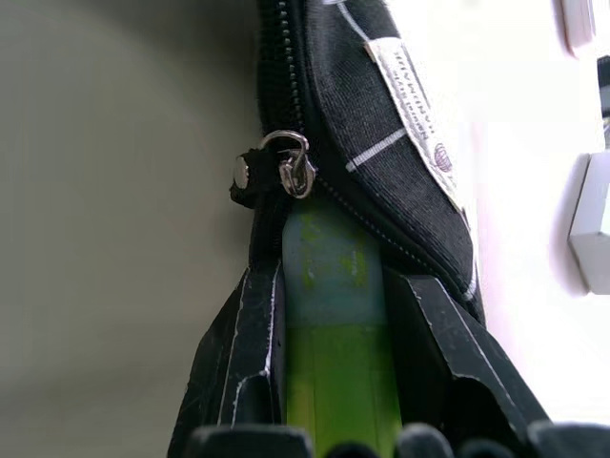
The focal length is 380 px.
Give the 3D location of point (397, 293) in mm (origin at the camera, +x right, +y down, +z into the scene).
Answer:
(21, 14, 80)

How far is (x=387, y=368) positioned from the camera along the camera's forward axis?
81mm

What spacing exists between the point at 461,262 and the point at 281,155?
4.9 centimetres

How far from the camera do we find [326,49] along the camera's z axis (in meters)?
0.085

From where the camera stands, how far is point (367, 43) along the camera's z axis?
9.4cm

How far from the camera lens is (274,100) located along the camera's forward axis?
8.2 cm

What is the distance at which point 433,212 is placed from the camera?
0.296ft

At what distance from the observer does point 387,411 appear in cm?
7.9

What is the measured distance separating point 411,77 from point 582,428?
85 mm

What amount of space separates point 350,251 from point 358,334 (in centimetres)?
1.8

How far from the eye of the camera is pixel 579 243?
322 mm

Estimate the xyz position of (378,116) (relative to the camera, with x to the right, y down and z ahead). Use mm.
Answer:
(19, -27, 90)

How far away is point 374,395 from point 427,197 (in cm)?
4.7

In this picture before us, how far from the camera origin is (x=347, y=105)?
85 millimetres

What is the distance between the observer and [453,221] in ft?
0.306

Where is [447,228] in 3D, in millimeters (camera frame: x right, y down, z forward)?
(36, 0, 91)
